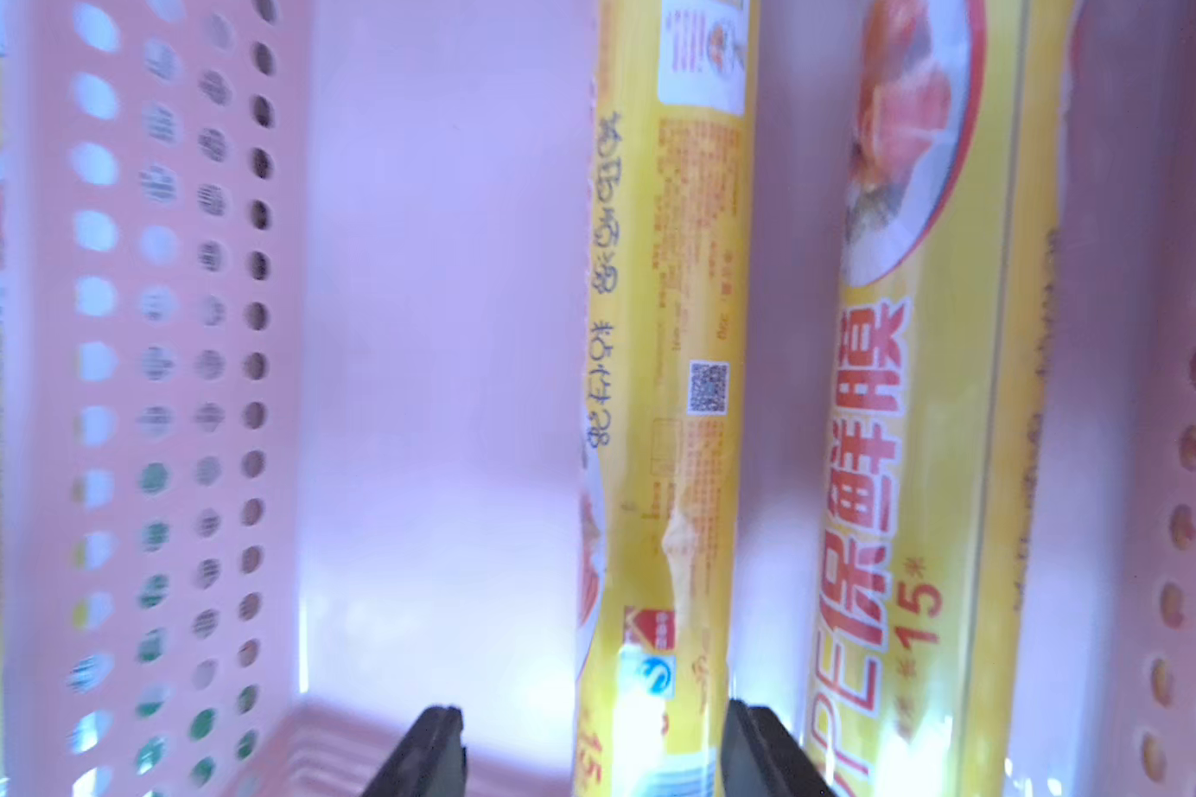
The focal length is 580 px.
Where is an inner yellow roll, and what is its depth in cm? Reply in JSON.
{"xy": [665, 357], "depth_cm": 12.8}
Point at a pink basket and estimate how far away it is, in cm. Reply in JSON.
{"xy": [164, 357], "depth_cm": 16.2}
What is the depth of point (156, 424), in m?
0.16
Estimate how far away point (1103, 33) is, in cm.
13.2
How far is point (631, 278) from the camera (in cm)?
12.8
